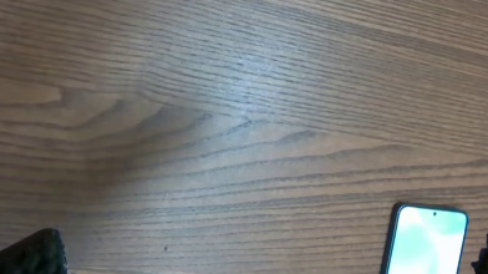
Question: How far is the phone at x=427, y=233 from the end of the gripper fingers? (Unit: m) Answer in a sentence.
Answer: That's about 0.303m.

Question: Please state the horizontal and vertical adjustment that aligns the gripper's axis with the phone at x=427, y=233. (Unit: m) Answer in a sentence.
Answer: Move 0.143m right and 0.180m down.

